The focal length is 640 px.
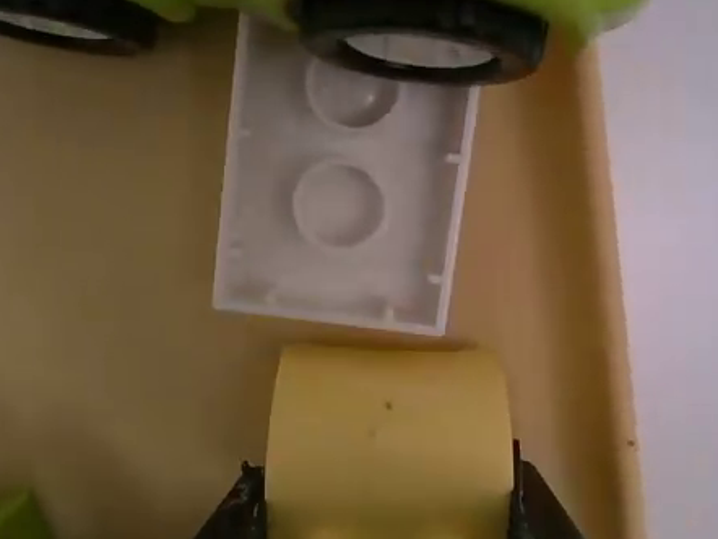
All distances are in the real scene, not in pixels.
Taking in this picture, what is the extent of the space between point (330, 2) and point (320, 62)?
24 millimetres

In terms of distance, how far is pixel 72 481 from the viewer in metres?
0.11

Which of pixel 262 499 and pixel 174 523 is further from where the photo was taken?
pixel 174 523

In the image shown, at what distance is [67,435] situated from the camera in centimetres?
10.7

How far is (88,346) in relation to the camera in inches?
4.12

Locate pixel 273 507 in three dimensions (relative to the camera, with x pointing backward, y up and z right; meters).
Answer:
(-0.080, -0.030, -0.011)

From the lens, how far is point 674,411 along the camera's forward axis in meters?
0.11

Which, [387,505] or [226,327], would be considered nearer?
[387,505]

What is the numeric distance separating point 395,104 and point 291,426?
46 millimetres

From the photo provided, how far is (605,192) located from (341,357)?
49 millimetres

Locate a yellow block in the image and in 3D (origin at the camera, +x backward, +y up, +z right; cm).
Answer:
(389, 424), at (-8.3, -2.0, 0.4)

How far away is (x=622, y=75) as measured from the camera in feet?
0.32

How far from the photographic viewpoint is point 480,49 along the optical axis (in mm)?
71

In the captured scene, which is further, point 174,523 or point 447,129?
point 174,523

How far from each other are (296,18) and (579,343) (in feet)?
0.22

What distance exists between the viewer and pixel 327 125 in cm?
8.9

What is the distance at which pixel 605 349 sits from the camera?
10.2 centimetres

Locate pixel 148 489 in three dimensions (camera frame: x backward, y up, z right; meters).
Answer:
(-0.108, -0.038, -0.036)
